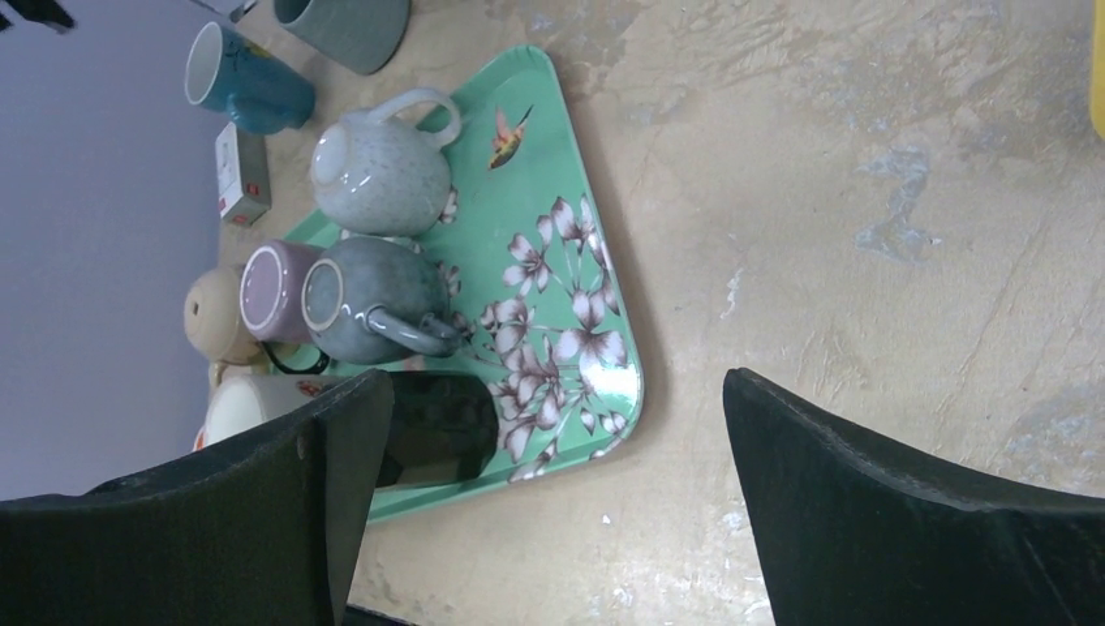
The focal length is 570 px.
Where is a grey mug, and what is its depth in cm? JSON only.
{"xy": [374, 300], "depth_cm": 39.0}
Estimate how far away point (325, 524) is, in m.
0.108
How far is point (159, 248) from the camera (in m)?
0.701
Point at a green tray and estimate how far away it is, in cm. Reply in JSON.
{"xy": [516, 241], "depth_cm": 41.8}
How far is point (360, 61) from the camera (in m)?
0.541
